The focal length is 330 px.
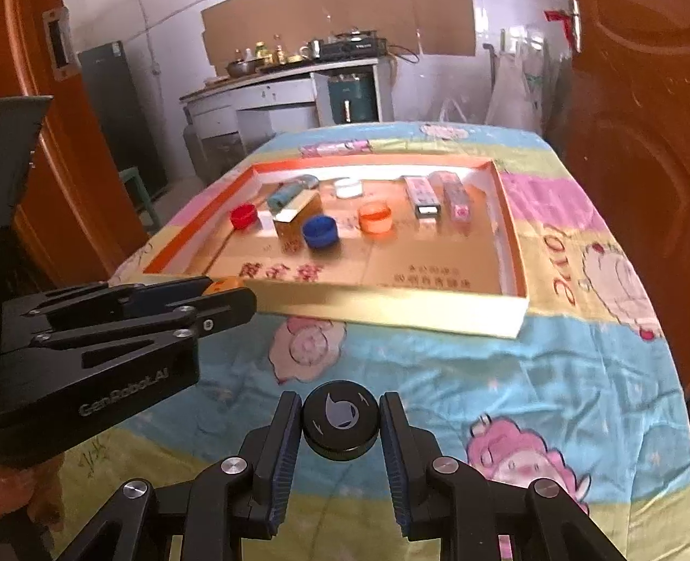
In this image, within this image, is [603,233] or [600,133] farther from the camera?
[600,133]

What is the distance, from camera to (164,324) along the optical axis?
0.373 feet

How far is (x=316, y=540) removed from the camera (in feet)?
0.389

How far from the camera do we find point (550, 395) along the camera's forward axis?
0.155 m

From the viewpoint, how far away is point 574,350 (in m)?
0.174

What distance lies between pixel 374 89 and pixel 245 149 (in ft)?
2.752

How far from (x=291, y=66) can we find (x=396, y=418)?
1810 mm

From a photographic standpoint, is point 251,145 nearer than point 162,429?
No

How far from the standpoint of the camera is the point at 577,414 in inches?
5.61

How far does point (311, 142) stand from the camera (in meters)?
0.578

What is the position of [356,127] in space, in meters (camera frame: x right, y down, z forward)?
(0.024, -0.306, 0.621)

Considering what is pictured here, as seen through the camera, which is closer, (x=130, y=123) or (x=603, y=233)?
(x=603, y=233)

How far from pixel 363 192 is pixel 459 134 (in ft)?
0.960

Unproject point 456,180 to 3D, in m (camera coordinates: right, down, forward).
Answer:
(0.116, -0.107, 0.329)

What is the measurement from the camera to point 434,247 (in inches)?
10.52

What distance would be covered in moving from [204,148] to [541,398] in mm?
2261

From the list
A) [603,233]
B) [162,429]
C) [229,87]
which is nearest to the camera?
[162,429]

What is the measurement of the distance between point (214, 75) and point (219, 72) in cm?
5.4

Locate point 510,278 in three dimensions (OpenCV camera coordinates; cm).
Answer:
(11.6, -0.4, 21.5)

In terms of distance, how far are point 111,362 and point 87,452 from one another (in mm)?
169

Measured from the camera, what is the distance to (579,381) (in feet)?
0.516

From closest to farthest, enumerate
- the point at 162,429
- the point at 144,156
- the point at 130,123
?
the point at 162,429
the point at 130,123
the point at 144,156

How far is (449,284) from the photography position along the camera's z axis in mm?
235
